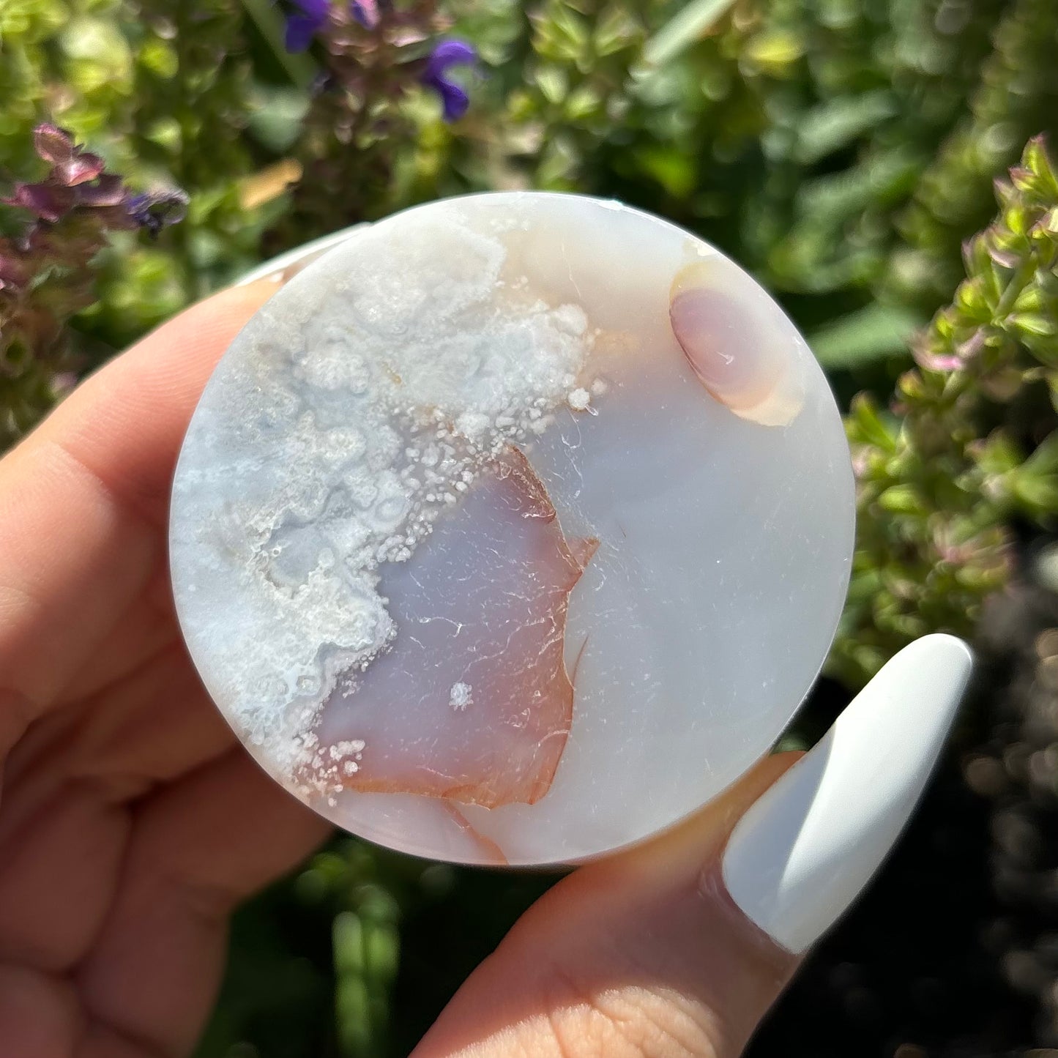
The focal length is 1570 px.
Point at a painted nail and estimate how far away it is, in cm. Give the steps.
Position in the image: (846, 796)
Edge pixels: (758, 924), (958, 641)
Size in the image = √((958 - 758)² + (924 - 641)²) = 347 px
Actual size ≈ 3.0 cm
Distance from the camera = focal length · actual size / size in the image = 1570 · 3.0 / 347 = 13.6 cm
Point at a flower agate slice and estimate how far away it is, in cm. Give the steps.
Position in the image: (514, 526)
Edge pixels: (223, 711), (805, 346)
Size in the image = √((805 - 223)² + (711 - 346)²) = 687 px
Actual size ≈ 5.9 cm
Distance from the camera = focal length · actual size / size in the image = 1570 · 5.9 / 687 = 13.5 cm
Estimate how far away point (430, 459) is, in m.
0.136
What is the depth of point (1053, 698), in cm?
19.9
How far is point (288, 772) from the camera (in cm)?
13.5
